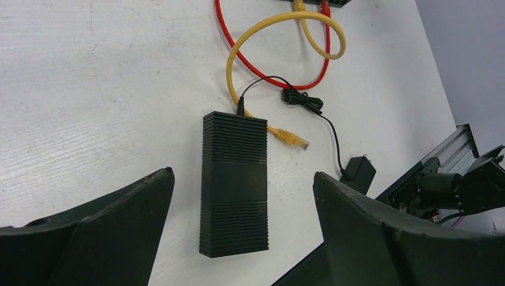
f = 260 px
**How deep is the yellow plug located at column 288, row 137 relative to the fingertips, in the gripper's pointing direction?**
13.0 centimetres.

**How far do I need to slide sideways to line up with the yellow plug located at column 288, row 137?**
Right: 5.0 centimetres.

